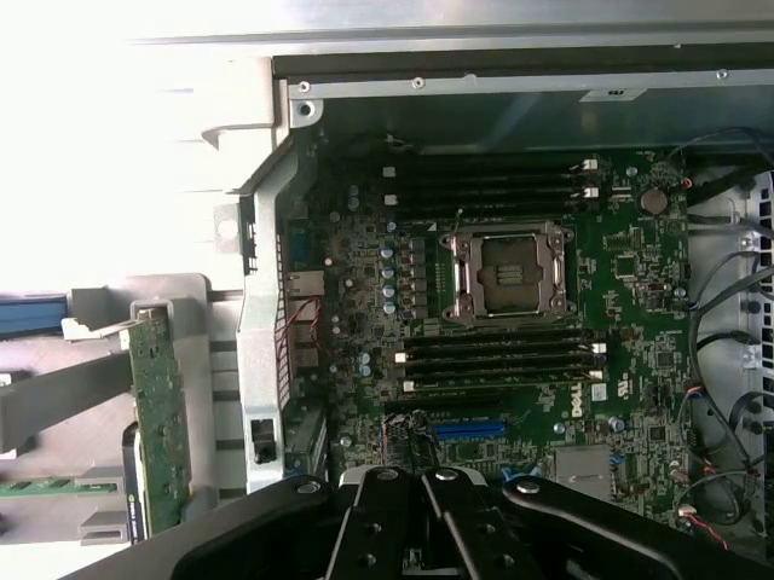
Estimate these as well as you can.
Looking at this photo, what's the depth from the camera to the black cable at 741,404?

Approximately 353 millimetres.

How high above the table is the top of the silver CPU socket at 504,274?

Approximately 20 millimetres.

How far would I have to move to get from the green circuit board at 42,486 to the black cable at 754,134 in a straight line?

Approximately 577 millimetres.

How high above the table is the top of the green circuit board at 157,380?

Approximately 79 millimetres.

